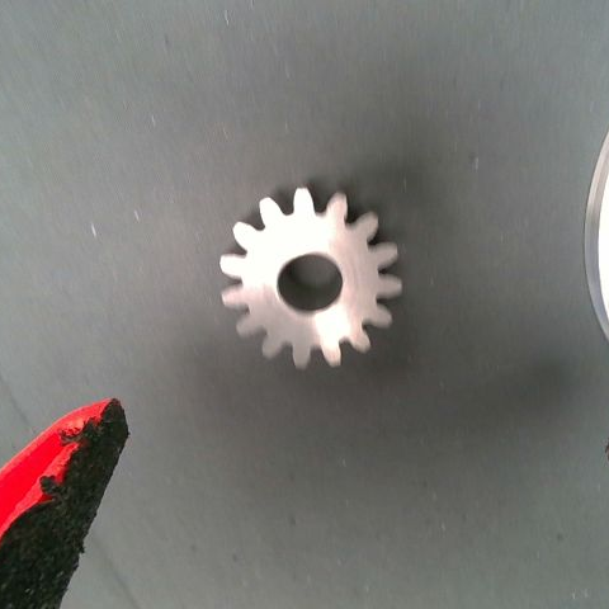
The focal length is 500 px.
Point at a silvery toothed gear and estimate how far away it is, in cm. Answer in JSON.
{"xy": [303, 234], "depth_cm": 10.8}
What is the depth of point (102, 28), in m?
0.116
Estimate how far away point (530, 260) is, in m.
0.136
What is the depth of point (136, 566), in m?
0.170
